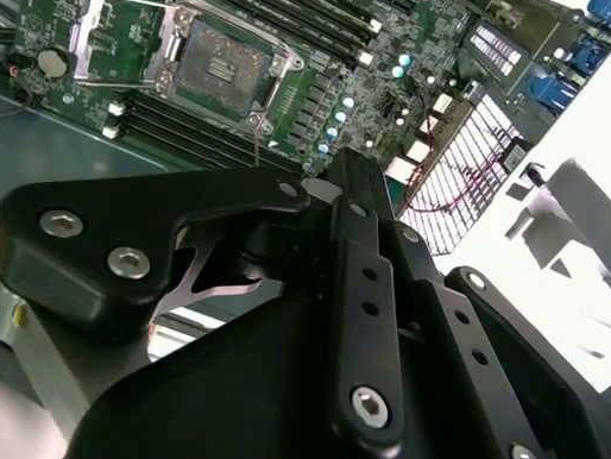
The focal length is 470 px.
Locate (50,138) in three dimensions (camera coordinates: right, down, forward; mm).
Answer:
(-183, -66, 339)

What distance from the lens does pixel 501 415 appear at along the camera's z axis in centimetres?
7.3

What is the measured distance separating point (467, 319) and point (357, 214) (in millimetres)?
40

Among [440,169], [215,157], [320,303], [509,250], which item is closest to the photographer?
[320,303]

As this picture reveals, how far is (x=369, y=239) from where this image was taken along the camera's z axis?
111 millimetres

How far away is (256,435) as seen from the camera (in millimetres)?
64

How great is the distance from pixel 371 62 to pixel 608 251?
8.10 inches

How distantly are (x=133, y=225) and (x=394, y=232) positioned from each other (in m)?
0.07

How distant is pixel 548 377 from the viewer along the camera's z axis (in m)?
0.10

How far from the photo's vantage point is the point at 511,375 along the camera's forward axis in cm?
10.4

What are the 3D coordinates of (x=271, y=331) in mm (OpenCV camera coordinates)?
(-6, 17, 82)

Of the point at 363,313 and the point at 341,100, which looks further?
the point at 341,100

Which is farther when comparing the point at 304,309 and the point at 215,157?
the point at 215,157

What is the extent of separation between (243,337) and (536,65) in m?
0.21

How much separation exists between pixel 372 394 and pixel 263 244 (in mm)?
53

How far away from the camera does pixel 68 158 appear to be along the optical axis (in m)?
0.33

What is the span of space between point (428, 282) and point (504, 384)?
0.095 ft

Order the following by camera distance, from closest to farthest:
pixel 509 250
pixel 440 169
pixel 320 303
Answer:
1. pixel 320 303
2. pixel 440 169
3. pixel 509 250

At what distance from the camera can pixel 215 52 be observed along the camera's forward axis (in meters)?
0.33

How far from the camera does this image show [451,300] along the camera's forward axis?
10.1 cm

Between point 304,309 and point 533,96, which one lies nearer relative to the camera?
point 304,309

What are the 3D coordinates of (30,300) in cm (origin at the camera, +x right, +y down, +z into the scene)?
(-4.3, 1.1, 7.5)

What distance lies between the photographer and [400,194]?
36.3 centimetres
